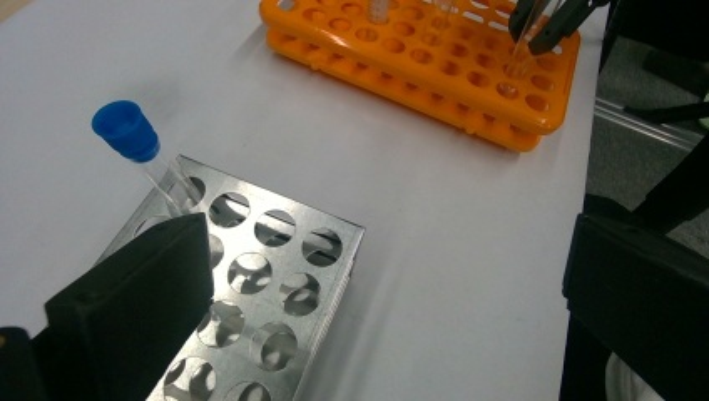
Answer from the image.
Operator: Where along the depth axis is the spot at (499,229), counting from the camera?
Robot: Approximately 0.264 m.
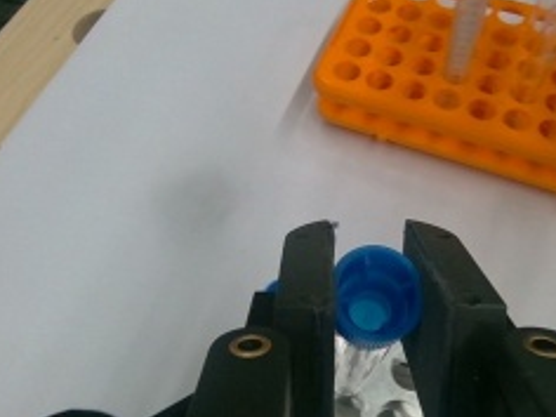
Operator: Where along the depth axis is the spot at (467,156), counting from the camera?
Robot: Approximately 0.330 m.
